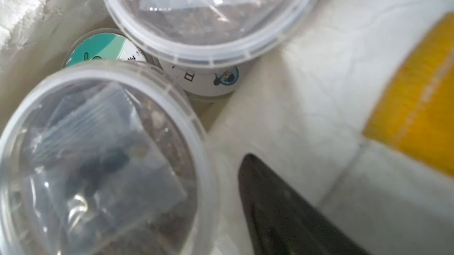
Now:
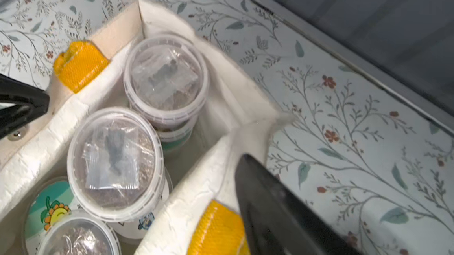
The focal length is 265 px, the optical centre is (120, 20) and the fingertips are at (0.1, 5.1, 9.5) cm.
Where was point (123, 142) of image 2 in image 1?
out of view
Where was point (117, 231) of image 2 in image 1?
[185, 88]
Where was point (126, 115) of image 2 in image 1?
out of view
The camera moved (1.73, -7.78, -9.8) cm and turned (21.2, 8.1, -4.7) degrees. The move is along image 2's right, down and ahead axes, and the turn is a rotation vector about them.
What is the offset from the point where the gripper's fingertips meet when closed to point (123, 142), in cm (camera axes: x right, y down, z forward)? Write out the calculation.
Match in image 1: out of view, so can't triangulate
Depth: about 19.2 cm
Right of the camera: about 0.2 cm
Down from the camera: about 8.3 cm
Offset = (right, down, depth) - fingertips = (0.2, 8.3, 19.2) - (0.1, 5.1, 9.5) = (0.1, 3.2, 9.7) cm
Between the fingers? no
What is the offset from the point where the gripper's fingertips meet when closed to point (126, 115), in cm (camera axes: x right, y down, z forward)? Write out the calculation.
Match in image 1: out of view, so can't triangulate
Depth: about 19.8 cm
Right of the camera: about 0.4 cm
Down from the camera: about 6.6 cm
Offset = (right, down, depth) - fingertips = (0.4, 6.6, 19.8) - (0.1, 5.1, 9.5) = (0.3, 1.5, 10.3) cm
Between the fingers? no
